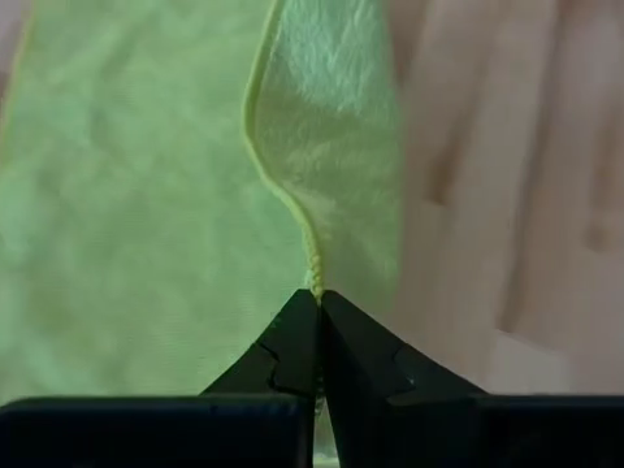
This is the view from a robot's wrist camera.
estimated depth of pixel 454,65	11.2 inches
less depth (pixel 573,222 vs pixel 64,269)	Pixel 64,269
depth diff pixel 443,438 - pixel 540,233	-8.6 inches
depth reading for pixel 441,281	9.4 inches
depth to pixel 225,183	8.5 inches
